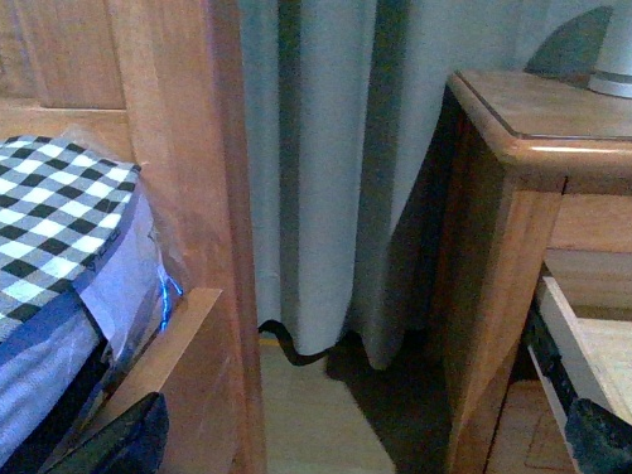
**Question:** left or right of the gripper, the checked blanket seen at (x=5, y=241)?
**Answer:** left

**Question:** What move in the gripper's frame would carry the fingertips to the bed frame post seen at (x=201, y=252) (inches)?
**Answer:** left: 3.6 inches, down: 2.8 inches and forward: 9.7 inches

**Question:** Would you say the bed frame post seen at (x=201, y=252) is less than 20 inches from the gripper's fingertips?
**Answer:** yes

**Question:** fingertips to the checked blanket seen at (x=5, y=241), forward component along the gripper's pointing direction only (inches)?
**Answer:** 5.3 inches

